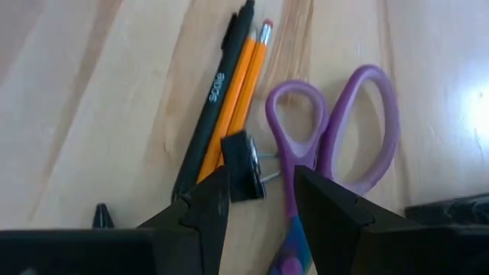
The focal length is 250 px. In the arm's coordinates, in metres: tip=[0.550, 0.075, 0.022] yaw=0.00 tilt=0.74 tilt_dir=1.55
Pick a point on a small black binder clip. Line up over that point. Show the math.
Small black binder clip: at (244, 166)
Going straight down, the gripper lands at: (265, 185)
Error right in the picture: about -0.011 m
Error up in the picture: about 0.009 m
Picture right, in the arm's axes = (cos(yaw), sin(yaw)) = (cos(0.00), sin(0.00)) = (1.000, 0.000)
Picture up, in the arm's axes = (-sin(yaw), cos(yaw)) = (0.000, 1.000)
Move = error right * picture right + error up * picture up = -0.011 * (1.000, 0.000) + 0.009 * (0.000, 1.000) = (-0.011, 0.009) m
Goal = tip + move = (0.550, 0.075) + (-0.011, 0.009) = (0.539, 0.084) m
Length of the move = sqrt((-0.011)^2 + 0.009^2) = 0.014 m
Lined up before moving (within 0.02 m)? 0.014 < 0.02, so yes
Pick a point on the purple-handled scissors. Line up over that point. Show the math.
Purple-handled scissors: at (335, 131)
Going straight down, the gripper lands at: (265, 185)
Error right in the picture: about 0.037 m
Error up in the picture: about 0.028 m
Picture right, in the arm's axes = (cos(yaw), sin(yaw)) = (cos(0.00), sin(0.00)) = (1.000, 0.000)
Picture up, in the arm's axes = (-sin(yaw), cos(yaw)) = (0.000, 1.000)
Move = error right * picture right + error up * picture up = 0.037 * (1.000, 0.000) + 0.028 * (0.000, 1.000) = (0.037, 0.028) m
Goal = tip + move = (0.550, 0.075) + (0.037, 0.028) = (0.587, 0.103) m
Length of the move = sqrt(0.037^2 + 0.028^2) = 0.046 m
Lined up before moving (within 0.02 m)? 0.046 >= 0.02, so no
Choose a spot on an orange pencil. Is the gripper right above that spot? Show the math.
Orange pencil: at (232, 107)
Going straight down, the gripper lands at: (265, 185)
Error right in the picture: about -0.017 m
Error up in the picture: about 0.043 m
Picture right, in the arm's axes = (cos(yaw), sin(yaw)) = (cos(0.00), sin(0.00)) = (1.000, 0.000)
Picture up, in the arm's axes = (-sin(yaw), cos(yaw)) = (0.000, 1.000)
Move = error right * picture right + error up * picture up = -0.017 * (1.000, 0.000) + 0.043 * (0.000, 1.000) = (-0.017, 0.043) m
Goal = tip + move = (0.550, 0.075) + (-0.017, 0.043) = (0.533, 0.118) m
Length of the move = sqrt((-0.017)^2 + 0.043^2) = 0.046 m
Lined up (within 0.02 m)? 0.046 >= 0.02, so no
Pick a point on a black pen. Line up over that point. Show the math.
Black pen: at (214, 99)
Going straight down, the gripper lands at: (265, 185)
Error right in the picture: about -0.027 m
Error up in the picture: about 0.046 m
Picture right, in the arm's axes = (cos(yaw), sin(yaw)) = (cos(0.00), sin(0.00)) = (1.000, 0.000)
Picture up, in the arm's axes = (-sin(yaw), cos(yaw)) = (0.000, 1.000)
Move = error right * picture right + error up * picture up = -0.027 * (1.000, 0.000) + 0.046 * (0.000, 1.000) = (-0.027, 0.046) m
Goal = tip + move = (0.550, 0.075) + (-0.027, 0.046) = (0.523, 0.121) m
Length of the move = sqrt((-0.027)^2 + 0.046^2) = 0.053 m
Lined up before moving (within 0.02 m)? 0.053 >= 0.02, so no
